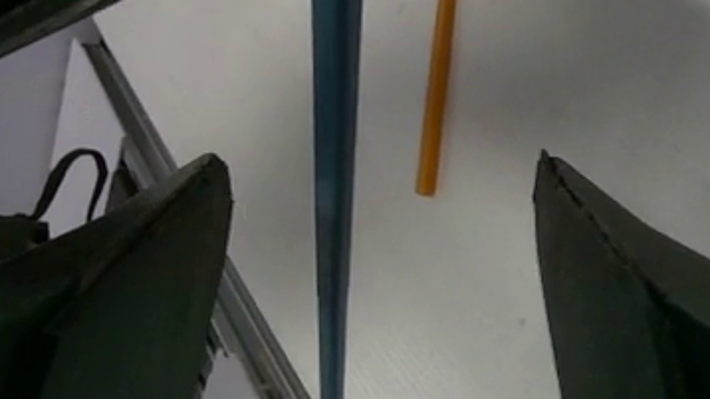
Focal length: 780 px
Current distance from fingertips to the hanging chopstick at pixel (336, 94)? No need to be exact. Distance is 3 centimeters.
